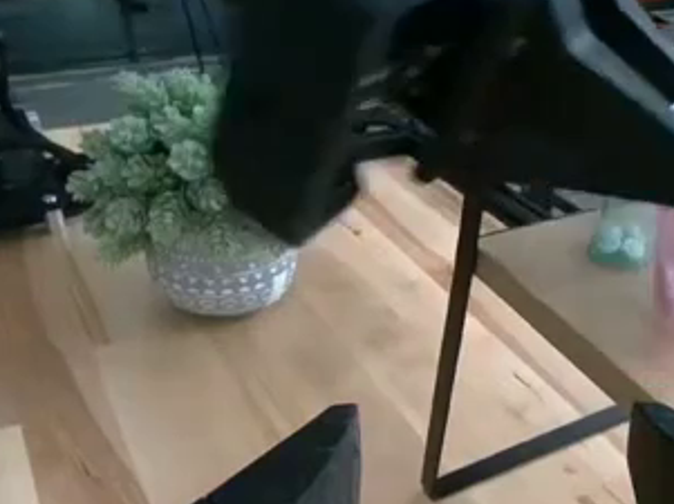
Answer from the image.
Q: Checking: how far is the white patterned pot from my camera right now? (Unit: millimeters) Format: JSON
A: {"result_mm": 427}
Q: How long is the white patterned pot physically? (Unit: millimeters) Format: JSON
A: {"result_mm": 81}
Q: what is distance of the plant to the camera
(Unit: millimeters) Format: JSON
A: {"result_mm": 390}
